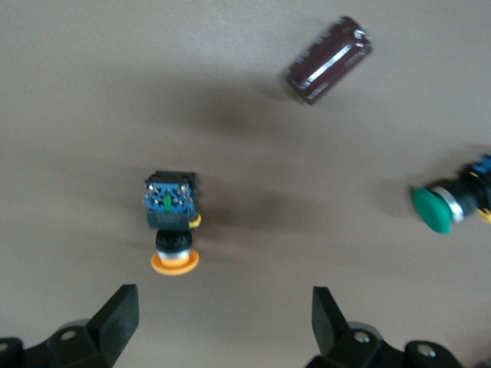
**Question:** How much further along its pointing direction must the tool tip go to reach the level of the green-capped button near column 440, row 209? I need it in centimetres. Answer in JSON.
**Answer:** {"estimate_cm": 5.8}

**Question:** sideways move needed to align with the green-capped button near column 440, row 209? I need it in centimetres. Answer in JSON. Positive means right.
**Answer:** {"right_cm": 15.5}

